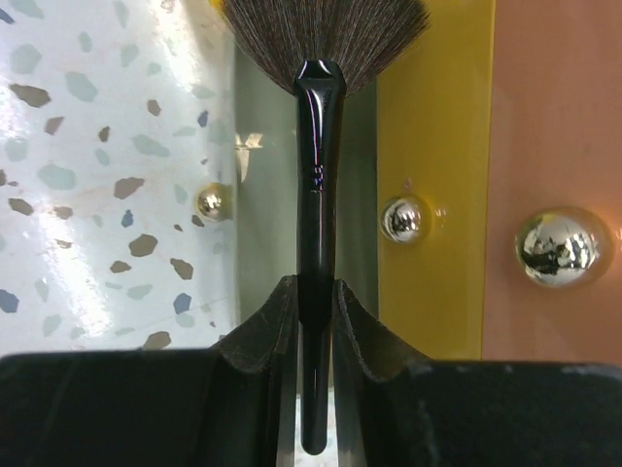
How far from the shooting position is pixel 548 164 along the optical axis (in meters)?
0.109

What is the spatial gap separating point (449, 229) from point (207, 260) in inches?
7.25

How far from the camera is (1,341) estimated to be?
0.800ft

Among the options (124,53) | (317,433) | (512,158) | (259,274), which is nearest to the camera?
(512,158)

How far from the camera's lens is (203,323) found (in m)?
0.285

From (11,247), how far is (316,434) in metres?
0.223

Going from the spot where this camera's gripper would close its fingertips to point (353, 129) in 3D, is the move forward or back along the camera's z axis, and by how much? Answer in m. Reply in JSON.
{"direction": "forward", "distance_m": 0.102}

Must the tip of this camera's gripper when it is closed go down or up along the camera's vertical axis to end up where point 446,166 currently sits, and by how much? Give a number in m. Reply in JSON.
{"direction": "up", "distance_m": 0.046}

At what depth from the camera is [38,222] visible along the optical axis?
0.788ft

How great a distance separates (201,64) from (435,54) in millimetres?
171

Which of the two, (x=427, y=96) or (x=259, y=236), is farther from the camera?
(x=259, y=236)

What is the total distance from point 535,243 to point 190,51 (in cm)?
24.4

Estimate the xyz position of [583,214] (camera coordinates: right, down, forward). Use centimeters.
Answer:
(7.0, -0.7, 10.0)

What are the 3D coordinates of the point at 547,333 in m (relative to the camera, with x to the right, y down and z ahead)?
(0.070, 0.029, 0.116)

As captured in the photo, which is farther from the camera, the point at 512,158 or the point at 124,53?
the point at 124,53

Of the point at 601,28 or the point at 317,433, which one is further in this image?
the point at 317,433

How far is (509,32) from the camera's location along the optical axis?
0.386ft

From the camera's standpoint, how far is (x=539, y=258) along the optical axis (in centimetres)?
10.1

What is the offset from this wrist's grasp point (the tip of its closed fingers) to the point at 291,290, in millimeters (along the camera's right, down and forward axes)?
(-8, -1, -25)

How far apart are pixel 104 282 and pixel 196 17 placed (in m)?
0.188

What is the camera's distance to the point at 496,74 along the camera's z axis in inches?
4.87

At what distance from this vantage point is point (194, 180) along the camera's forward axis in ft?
0.876

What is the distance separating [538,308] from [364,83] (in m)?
0.095

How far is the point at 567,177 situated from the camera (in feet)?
0.344

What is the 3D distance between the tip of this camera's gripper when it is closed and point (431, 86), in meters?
0.093

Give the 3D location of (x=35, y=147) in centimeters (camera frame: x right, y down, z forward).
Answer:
(-17.5, -5.7, 23.4)

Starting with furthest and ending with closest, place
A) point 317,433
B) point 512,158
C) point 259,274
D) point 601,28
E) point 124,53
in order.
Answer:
1. point 259,274
2. point 124,53
3. point 317,433
4. point 512,158
5. point 601,28
